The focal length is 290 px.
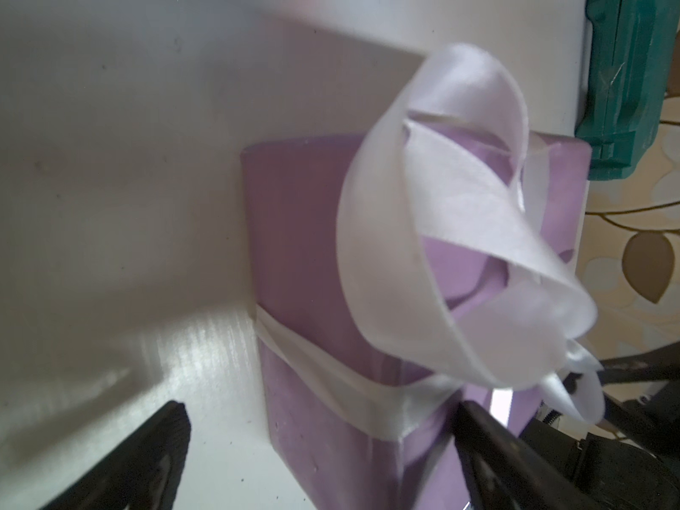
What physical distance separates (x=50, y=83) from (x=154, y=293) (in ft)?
0.207

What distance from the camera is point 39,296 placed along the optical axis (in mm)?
78

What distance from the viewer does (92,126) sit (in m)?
0.079

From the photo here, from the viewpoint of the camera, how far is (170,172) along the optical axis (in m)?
0.094

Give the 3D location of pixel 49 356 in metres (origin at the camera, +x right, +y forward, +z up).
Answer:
(-0.089, 0.081, -0.029)

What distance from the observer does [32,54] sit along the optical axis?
69 mm

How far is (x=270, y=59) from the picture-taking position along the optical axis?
0.362 feet

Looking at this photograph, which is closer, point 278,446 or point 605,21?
point 278,446

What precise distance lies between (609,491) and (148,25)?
493 millimetres

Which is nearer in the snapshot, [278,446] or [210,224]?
[210,224]

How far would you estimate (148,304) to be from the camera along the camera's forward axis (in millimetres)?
97

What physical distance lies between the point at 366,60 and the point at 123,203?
0.123m

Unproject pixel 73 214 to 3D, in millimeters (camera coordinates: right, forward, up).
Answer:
(-80, 80, 11)

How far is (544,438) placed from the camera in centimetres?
37.0

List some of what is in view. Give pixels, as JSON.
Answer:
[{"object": "box", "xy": [298, 220]}]

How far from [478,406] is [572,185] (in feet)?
0.324

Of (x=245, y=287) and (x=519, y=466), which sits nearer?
(x=519, y=466)

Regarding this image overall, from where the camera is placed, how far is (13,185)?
0.071 metres
